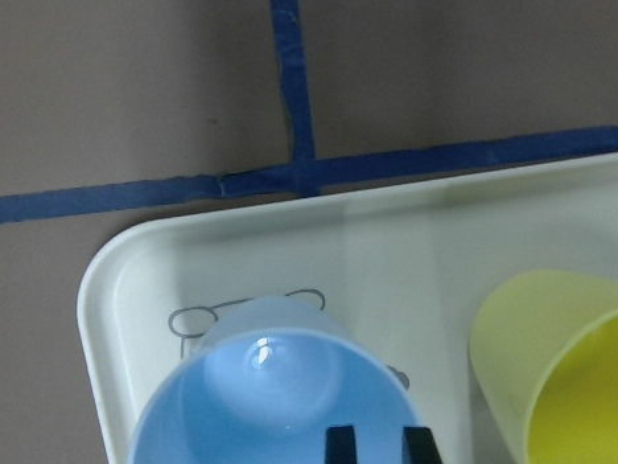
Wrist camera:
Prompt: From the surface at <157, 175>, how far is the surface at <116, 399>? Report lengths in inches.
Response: The distance is about 3.3 inches.

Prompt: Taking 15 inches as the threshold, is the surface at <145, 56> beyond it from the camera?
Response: No

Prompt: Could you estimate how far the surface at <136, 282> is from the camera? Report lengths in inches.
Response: 8.9 inches, roughly.

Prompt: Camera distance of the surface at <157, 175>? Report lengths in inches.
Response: Roughly 8.8 inches from the viewpoint.

